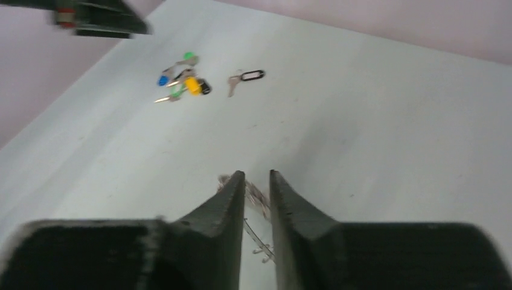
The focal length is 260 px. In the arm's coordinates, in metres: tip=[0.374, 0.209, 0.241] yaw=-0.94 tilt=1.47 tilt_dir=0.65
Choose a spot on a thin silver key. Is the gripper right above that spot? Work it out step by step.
Thin silver key: pixel (233, 80)
Going straight down, the gripper lands at: (297, 252)
Offset right in the picture ≈ -0.095 m
Offset up in the picture ≈ 0.322 m
Picture right, in the arm's axes = (cos(yaw), sin(yaw)) = (cos(-0.94), sin(-0.94)) = (0.590, -0.808)
Picture up, in the arm's axes = (-sin(yaw), cos(yaw)) = (0.808, 0.590)
Move = offset right × picture right + offset up × picture up = -0.095 × (0.590, -0.808) + 0.322 × (0.808, 0.590) = (0.204, 0.267) m
Target = tip + move = (0.374, 0.209) + (0.204, 0.267) = (0.578, 0.476) m
Length of the move = √(0.204² + 0.267²) = 0.336 m
Lined up (within 0.02 m)? 0.336 ≥ 0.02, so no
